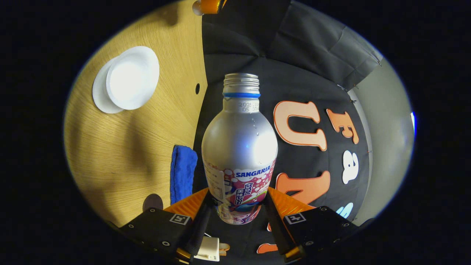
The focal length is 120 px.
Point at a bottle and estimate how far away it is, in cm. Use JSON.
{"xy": [239, 144], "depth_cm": 7.4}
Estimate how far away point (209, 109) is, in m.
0.56
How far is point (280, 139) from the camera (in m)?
0.50
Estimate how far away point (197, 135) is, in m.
0.52
